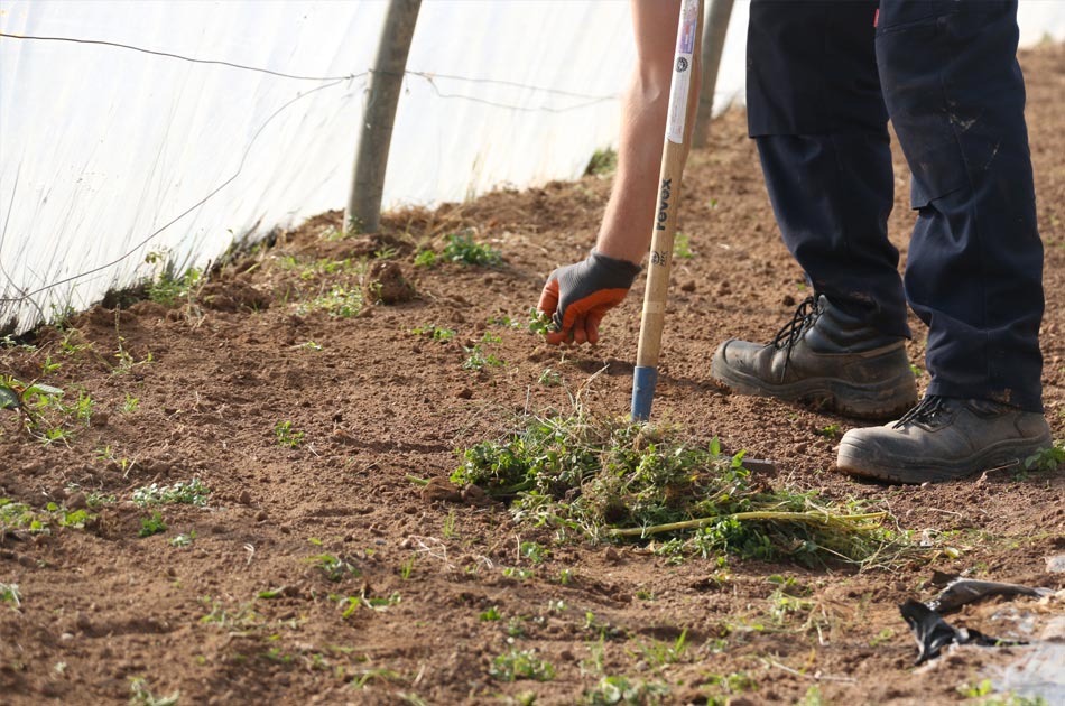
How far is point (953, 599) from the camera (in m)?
3.687
